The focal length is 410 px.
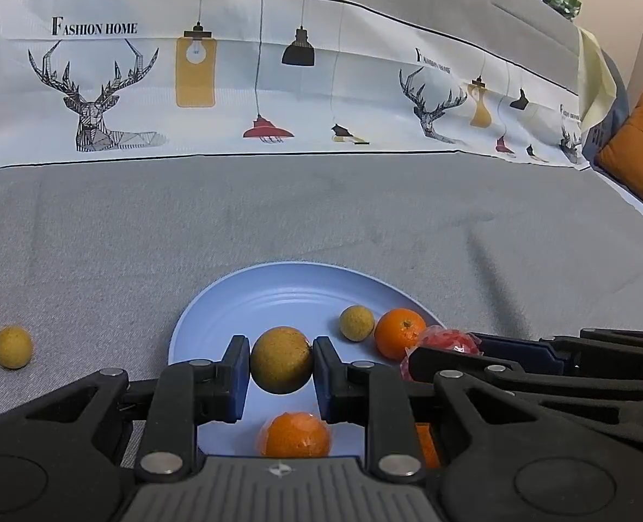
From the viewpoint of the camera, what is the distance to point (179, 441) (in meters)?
0.07

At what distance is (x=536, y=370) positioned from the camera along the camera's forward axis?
0.16 meters

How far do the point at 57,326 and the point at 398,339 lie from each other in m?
0.23

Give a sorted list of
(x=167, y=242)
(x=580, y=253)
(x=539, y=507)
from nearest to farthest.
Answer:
(x=539, y=507) → (x=167, y=242) → (x=580, y=253)

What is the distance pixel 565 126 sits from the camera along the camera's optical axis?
1019 millimetres

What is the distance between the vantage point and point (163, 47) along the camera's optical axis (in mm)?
498

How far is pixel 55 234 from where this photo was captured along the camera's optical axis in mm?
297

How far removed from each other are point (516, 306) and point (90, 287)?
38.7 cm

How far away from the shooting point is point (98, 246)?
30.3 centimetres

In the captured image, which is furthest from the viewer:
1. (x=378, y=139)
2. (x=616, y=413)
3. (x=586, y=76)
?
(x=586, y=76)

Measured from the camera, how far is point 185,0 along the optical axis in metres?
0.48

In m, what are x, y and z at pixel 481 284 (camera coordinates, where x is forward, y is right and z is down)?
(0.401, 0.167, 0.025)

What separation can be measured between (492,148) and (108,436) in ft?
3.18

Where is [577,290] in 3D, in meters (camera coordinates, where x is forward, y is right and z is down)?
(0.440, 0.325, 0.039)

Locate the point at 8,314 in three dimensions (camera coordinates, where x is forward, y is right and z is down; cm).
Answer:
(21.9, -21.6, 3.9)

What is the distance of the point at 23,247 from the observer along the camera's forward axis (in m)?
0.27

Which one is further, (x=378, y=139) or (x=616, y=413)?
(x=378, y=139)

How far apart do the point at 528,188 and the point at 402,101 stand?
0.973 feet

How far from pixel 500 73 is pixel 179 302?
0.89 m

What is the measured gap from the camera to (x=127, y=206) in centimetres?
36.0

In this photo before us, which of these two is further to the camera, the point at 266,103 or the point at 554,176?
the point at 554,176

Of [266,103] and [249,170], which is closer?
[249,170]

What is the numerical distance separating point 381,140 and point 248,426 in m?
0.57
